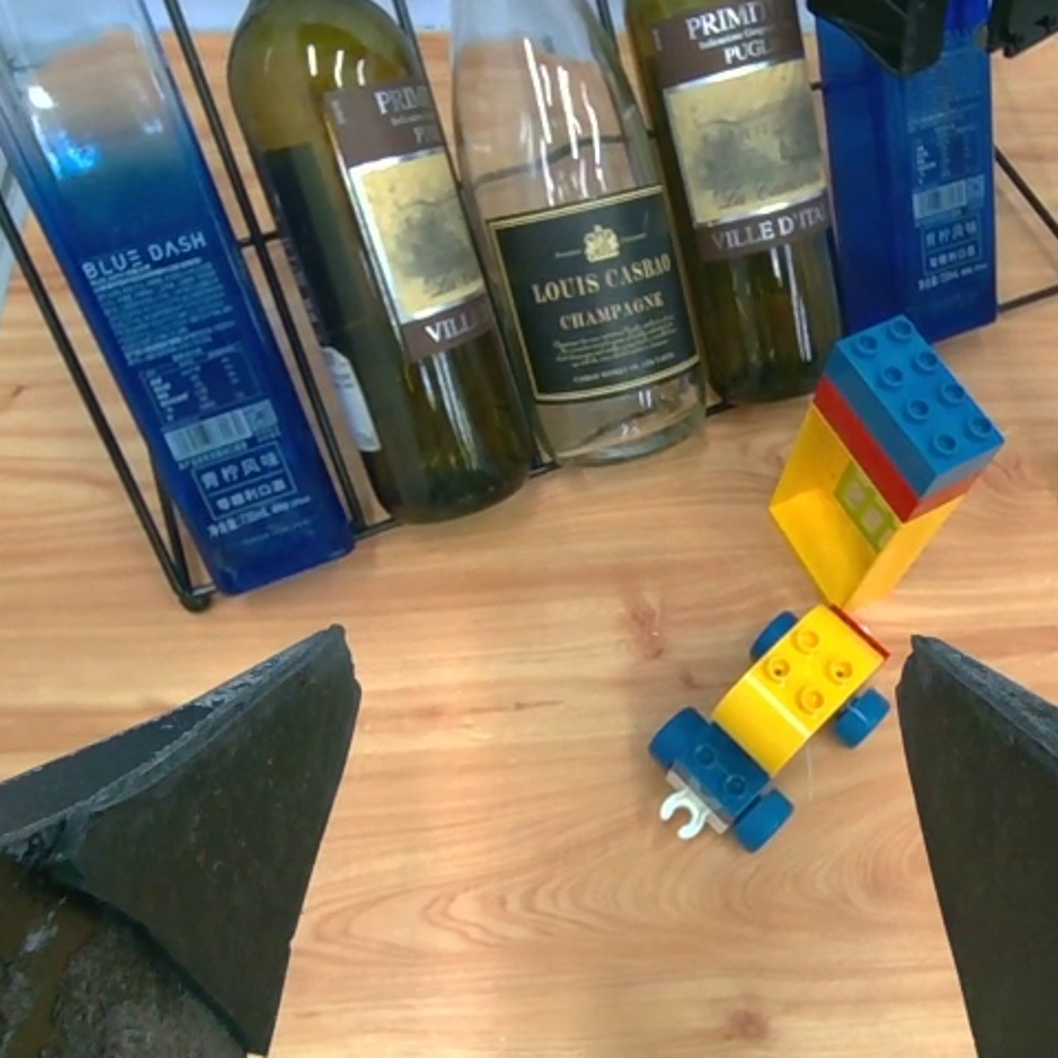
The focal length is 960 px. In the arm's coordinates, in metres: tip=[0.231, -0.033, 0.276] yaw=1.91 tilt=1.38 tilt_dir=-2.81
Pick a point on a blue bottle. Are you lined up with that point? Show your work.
Blue bottle: pixel (62, 60)
Spot straight below the gripper: (597, 892)
Gap right in the image ≈ -0.189 m
Gap up in the image ≈ 0.233 m
Image right, in the arm's axes = (cos(yaw), sin(yaw)) = (cos(1.91), sin(1.91)) = (-0.333, 0.943)
Image up, in the arm's axes = (-sin(yaw), cos(yaw)) = (-0.943, -0.333)
Move = gap right × image right + gap up × image up = -0.189 × (-0.333, 0.943) + 0.233 × (-0.943, -0.333) = (-0.157, -0.256) m
New position = tip + move = (0.231, -0.033) + (-0.157, -0.256) = (0.074, -0.289) m
Length of the move = √((-0.157)² + (-0.256)²) = 0.300 m
Lined up (within 0.02 m)? 0.300 ≥ 0.02, so no
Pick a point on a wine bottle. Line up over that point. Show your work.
Wine bottle: pixel (327, 89)
Spot straight below the gripper: (597, 892)
Gap right in the image ≈ -0.110 m
Gap up in the image ≈ 0.254 m
Image right, in the arm's axes = (cos(yaw), sin(yaw)) = (cos(1.91), sin(1.91)) = (-0.333, 0.943)
Image up, in the arm's axes = (-sin(yaw), cos(yaw)) = (-0.943, -0.333)
Move = gap right × image right + gap up × image up = -0.110 × (-0.333, 0.943) + 0.254 × (-0.943, -0.333) = (-0.203, -0.188) m
New position = tip + move = (0.231, -0.033) + (-0.203, -0.188) = (0.028, -0.221) m
Length of the move = √((-0.203)² + (-0.188)²) = 0.277 m
Lined up before moving (within 0.02 m)? 0.277 ≥ 0.02, so no
